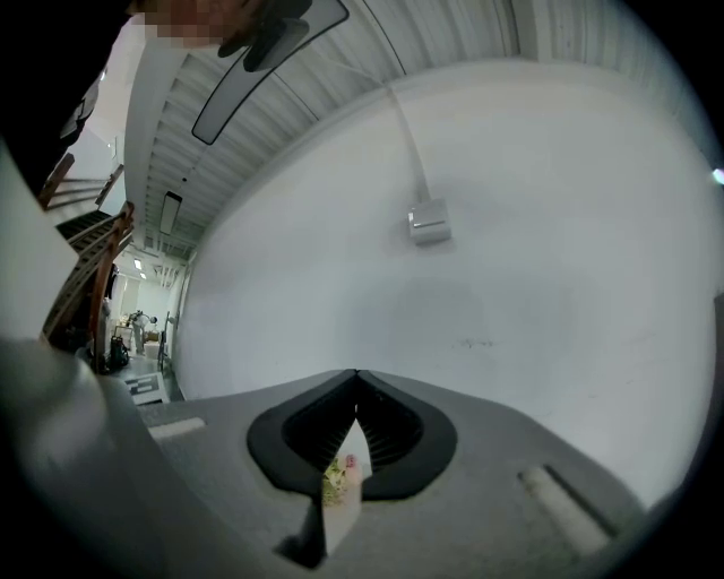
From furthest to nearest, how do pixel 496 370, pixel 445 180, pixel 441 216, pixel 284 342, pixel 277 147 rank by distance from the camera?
1. pixel 277 147
2. pixel 284 342
3. pixel 445 180
4. pixel 441 216
5. pixel 496 370

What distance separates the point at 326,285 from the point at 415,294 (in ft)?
0.828

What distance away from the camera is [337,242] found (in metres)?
0.504

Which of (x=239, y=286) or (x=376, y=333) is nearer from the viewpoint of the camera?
(x=376, y=333)

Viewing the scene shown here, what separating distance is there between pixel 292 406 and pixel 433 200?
407 mm

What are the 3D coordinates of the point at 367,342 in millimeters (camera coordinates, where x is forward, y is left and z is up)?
(382, -16, -131)

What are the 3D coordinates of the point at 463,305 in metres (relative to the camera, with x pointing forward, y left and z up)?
(0.300, -0.199, -0.040)

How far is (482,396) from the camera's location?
240 mm

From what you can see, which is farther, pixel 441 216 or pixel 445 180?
pixel 445 180

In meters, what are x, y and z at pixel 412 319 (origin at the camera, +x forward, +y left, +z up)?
(0.344, -0.109, -0.072)

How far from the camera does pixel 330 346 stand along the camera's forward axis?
0.428m

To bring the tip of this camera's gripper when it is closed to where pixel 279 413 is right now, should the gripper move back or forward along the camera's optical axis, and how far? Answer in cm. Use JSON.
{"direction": "back", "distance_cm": 5.1}

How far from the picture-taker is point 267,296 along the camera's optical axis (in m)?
0.630

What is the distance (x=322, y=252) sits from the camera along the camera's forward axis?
1.720ft

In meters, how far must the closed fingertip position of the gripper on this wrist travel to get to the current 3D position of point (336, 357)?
0.336

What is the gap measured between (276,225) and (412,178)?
2.054 ft

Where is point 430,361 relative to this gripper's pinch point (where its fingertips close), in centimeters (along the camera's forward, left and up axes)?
(19.8, -14.5, -9.7)

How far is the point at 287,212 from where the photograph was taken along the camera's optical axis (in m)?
0.716

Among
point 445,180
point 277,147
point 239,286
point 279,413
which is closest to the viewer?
point 279,413

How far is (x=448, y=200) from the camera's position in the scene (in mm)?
360

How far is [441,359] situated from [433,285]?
14.8 centimetres

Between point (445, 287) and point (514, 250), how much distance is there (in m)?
0.163

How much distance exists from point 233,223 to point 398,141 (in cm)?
138.1

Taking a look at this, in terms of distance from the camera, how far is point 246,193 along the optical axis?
1255 millimetres

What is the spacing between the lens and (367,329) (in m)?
0.389

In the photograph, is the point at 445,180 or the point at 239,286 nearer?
the point at 445,180

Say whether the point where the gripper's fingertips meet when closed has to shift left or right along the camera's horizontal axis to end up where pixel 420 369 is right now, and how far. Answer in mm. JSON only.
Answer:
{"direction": "right", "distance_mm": 127}
